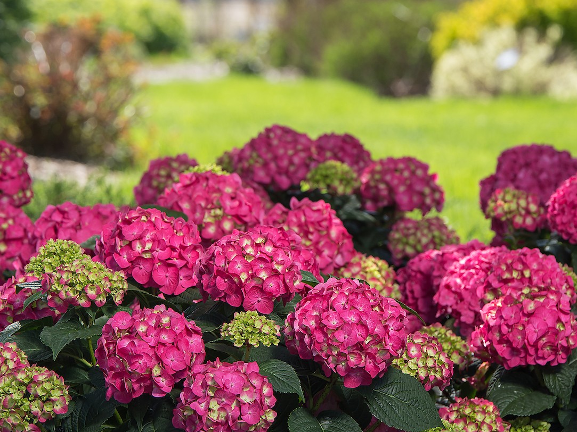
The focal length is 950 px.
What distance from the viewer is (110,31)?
28.0 ft

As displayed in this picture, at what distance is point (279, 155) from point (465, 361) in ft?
2.92

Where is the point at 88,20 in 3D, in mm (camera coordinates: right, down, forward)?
(-1767, -1724, 8445)

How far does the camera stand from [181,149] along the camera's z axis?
751 cm

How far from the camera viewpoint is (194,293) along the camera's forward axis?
2108mm

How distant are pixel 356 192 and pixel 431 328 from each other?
2.37ft

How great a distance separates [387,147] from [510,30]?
15.8 feet

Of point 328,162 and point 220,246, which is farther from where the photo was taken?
point 328,162

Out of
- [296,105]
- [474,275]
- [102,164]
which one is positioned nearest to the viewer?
[474,275]

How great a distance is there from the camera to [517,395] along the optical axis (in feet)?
7.47

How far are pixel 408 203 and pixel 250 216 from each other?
69cm

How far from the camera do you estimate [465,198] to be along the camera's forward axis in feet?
17.7

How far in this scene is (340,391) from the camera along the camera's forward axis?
2064mm

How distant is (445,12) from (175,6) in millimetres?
11997

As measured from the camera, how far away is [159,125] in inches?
371

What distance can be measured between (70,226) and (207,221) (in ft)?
1.35

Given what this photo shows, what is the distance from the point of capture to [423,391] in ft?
6.51

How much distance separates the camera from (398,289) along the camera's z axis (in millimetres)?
2665

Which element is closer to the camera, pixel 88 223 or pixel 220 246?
pixel 220 246

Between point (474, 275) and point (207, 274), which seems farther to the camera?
point (474, 275)

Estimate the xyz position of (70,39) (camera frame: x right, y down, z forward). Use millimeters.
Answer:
(-1789, -1448, 7826)

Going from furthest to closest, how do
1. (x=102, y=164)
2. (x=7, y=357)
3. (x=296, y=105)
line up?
1. (x=296, y=105)
2. (x=102, y=164)
3. (x=7, y=357)

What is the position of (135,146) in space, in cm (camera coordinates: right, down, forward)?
(-123, -55, 761)
